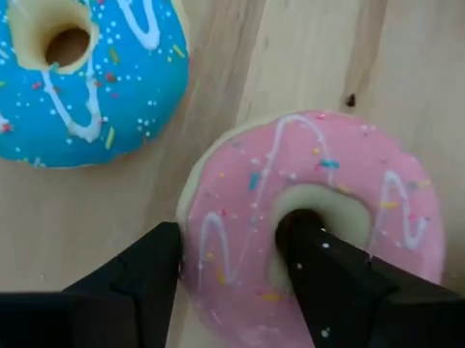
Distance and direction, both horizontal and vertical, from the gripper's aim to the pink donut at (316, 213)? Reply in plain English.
Shift 2.4 centimeters to the right and 1.1 centimeters up.
